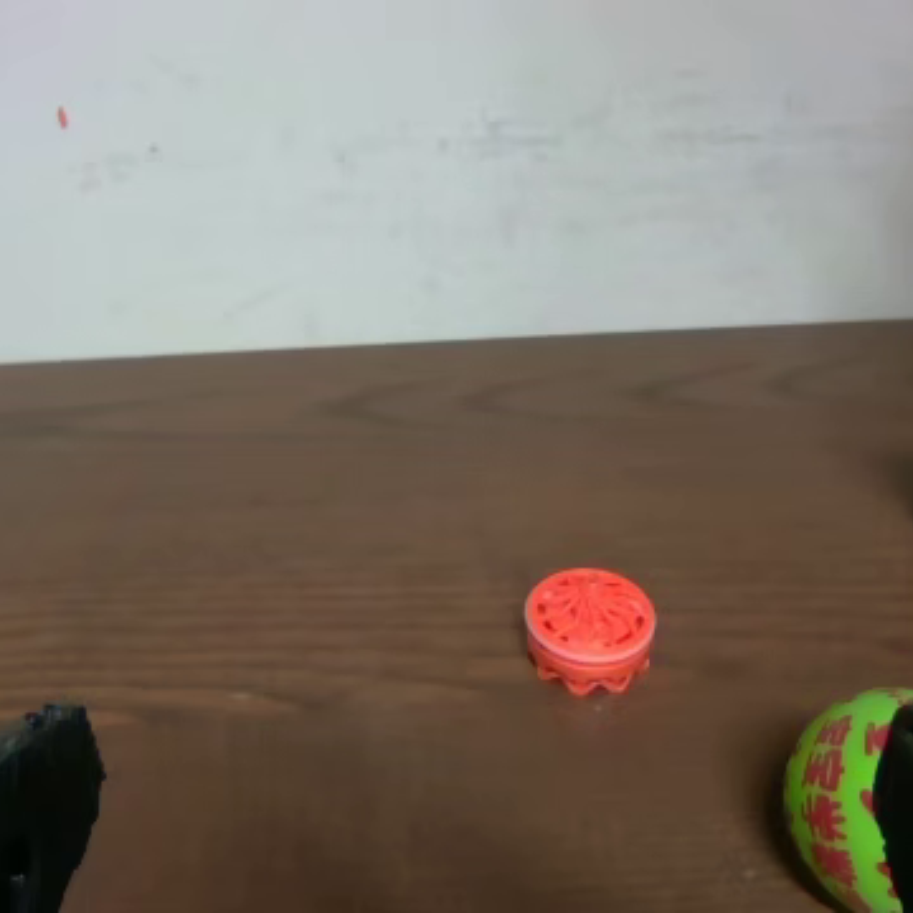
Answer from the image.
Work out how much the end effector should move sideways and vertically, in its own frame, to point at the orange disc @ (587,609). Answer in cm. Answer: right: 5 centimetres / down: 13 centimetres
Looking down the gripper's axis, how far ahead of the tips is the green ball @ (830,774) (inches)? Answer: 4 inches
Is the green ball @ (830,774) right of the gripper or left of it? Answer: right
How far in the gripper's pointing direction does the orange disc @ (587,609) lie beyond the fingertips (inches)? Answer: 8 inches
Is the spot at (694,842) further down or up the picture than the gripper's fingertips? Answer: down
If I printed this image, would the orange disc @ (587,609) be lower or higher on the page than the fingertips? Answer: higher
